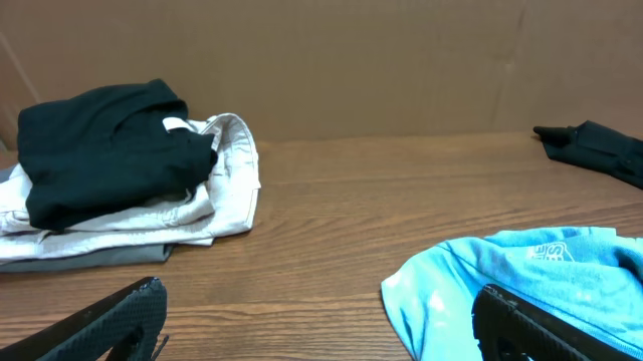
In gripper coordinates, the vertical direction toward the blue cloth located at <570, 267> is down.
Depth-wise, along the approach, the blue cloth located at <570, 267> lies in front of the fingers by 11.3 centimetres.
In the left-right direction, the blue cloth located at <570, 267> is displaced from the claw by 18.0 centimetres right.
